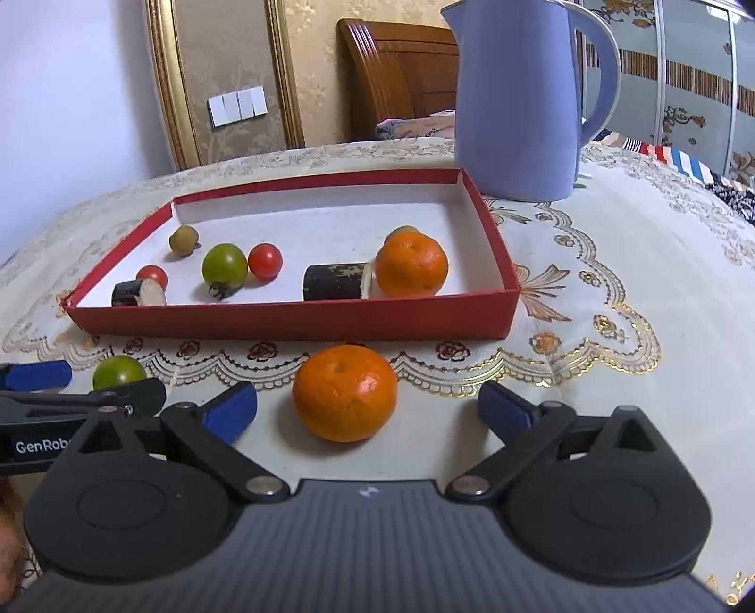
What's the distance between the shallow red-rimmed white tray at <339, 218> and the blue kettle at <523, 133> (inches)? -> Around 8.1 in, point to point.
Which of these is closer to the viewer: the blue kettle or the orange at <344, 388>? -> Closer: the orange
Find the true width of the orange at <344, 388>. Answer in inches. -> The orange at <344, 388>: about 1.7 in.
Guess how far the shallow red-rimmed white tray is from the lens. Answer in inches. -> Close to 12.5 in.
